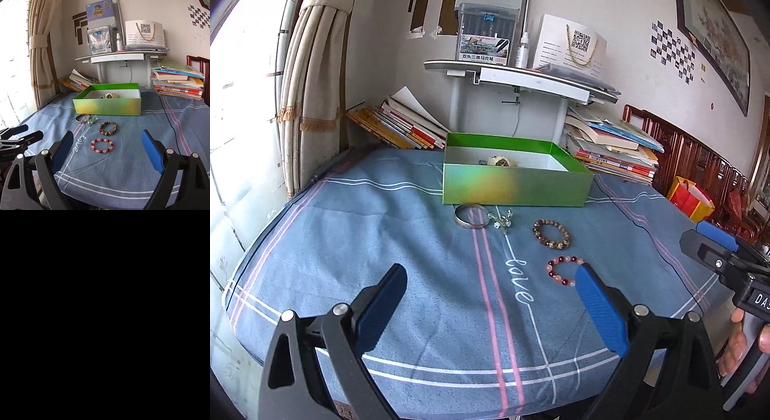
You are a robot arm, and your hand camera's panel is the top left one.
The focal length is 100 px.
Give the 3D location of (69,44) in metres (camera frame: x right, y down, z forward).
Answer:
(-0.307, -0.512, 0.686)

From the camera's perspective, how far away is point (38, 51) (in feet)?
1.41

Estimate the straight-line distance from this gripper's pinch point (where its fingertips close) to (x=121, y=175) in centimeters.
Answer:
12.7

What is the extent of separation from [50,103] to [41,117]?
0.18 metres

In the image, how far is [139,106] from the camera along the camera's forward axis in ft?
1.13

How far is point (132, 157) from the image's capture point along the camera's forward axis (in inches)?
8.34

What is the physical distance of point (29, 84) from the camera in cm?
49.3

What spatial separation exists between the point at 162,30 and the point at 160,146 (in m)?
0.65

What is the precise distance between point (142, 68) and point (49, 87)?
2.135 ft

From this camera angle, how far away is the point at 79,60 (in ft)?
1.54

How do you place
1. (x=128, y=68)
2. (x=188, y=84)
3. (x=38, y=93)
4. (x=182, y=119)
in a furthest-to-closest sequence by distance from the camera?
(x=128, y=68) > (x=38, y=93) > (x=188, y=84) > (x=182, y=119)

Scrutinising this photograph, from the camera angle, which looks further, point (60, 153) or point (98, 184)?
point (98, 184)

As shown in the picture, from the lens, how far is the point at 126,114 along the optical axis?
37.2 centimetres

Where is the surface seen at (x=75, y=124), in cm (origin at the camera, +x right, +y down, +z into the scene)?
(-11.5, 7.7, 36.7)

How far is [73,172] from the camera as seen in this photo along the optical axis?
0.621 feet

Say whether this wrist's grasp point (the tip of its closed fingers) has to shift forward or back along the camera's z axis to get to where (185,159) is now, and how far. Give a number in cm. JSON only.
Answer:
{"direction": "back", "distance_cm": 7.4}

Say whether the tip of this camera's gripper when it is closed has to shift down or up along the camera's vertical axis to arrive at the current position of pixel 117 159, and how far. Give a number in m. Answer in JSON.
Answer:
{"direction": "down", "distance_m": 0.095}

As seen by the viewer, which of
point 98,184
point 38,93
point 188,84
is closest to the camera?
point 98,184

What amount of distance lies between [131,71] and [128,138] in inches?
21.50

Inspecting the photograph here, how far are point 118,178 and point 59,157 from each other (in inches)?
6.40

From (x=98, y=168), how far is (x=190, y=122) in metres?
0.34

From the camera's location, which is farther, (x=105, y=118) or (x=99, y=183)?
(x=105, y=118)

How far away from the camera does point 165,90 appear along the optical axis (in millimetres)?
470

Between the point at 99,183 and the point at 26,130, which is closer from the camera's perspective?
the point at 99,183

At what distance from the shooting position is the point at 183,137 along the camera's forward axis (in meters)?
0.22

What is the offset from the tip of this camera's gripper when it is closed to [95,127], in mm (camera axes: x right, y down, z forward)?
(-39, 41, 211)

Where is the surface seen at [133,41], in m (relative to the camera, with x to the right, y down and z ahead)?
(0.162, -0.373, 0.480)
